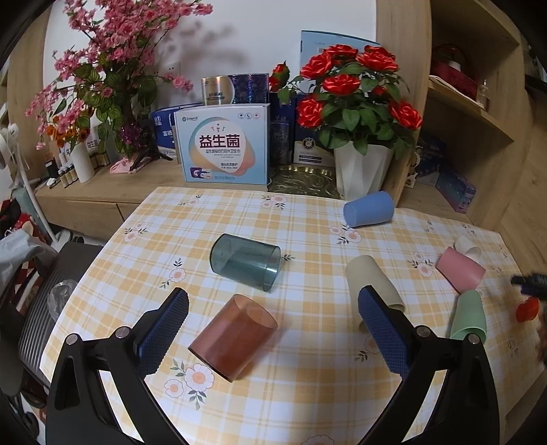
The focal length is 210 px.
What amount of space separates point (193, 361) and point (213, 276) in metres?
0.148

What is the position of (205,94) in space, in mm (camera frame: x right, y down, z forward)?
(-215, -428, 558)

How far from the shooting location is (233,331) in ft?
0.672

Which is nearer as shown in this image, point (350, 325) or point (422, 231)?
point (350, 325)

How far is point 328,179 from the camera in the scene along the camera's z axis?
66.2 centimetres

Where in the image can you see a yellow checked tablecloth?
(307,376)

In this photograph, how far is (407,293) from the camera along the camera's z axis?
30.5cm

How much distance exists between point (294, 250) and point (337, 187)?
29.6 centimetres

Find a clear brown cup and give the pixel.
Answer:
(234,337)

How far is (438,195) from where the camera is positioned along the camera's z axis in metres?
0.647

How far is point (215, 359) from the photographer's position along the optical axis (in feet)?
0.587

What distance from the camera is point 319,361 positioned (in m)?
0.230

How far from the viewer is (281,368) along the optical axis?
22.4 centimetres

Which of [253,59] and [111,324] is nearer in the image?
[111,324]

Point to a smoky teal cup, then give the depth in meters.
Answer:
(246, 262), 0.283 meters

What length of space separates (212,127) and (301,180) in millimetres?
316

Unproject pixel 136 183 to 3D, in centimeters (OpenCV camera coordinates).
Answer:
(-51.5, -16.8, 66.6)

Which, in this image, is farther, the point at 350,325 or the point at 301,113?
the point at 301,113

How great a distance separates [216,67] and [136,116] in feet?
1.414

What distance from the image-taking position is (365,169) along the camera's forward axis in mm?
467
